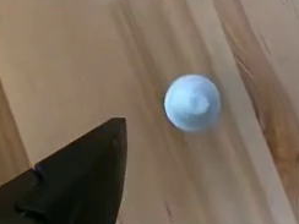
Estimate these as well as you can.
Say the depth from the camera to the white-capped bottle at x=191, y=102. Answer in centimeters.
around 11.2 cm

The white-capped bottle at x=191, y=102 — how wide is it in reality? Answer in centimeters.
around 1.7 cm

